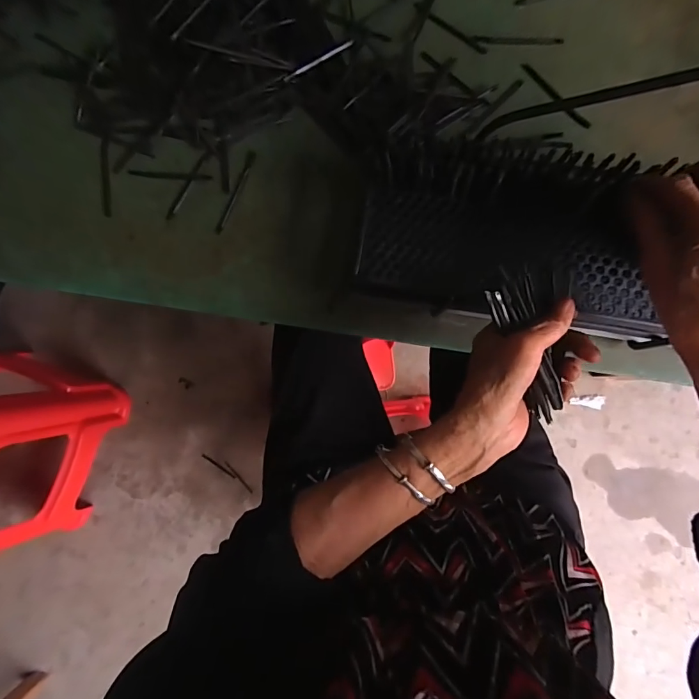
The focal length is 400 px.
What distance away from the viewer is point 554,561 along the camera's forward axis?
0.392m

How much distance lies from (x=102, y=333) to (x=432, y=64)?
1.011 metres

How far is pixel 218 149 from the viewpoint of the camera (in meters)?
0.480

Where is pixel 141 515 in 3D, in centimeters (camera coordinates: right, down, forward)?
(-53.6, 42.7, 102.7)

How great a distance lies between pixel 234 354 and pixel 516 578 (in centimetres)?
85.1

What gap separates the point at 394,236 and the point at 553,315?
6.24 inches

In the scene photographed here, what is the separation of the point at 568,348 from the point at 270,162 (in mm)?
384

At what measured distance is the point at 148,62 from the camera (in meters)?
0.487

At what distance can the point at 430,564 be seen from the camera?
346mm

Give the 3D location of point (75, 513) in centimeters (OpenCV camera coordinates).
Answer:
(-70.3, 42.2, 102.3)

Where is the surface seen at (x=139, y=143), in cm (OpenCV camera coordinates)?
(-25.7, -25.3, 49.0)

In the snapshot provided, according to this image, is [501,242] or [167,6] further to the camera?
[167,6]

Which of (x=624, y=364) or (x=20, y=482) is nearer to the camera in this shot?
(x=624, y=364)

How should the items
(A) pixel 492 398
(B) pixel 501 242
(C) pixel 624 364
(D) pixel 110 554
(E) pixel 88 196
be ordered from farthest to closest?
1. (D) pixel 110 554
2. (E) pixel 88 196
3. (C) pixel 624 364
4. (B) pixel 501 242
5. (A) pixel 492 398

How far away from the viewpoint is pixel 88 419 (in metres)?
0.960

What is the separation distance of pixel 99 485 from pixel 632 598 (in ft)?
4.473

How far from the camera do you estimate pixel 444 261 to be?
1.241 feet

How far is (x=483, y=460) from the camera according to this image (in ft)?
0.935

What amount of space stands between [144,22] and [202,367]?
740mm

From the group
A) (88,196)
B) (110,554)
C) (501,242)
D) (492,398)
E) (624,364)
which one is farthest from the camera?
(110,554)

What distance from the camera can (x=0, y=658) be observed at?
99.6 cm

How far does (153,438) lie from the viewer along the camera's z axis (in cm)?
105.7
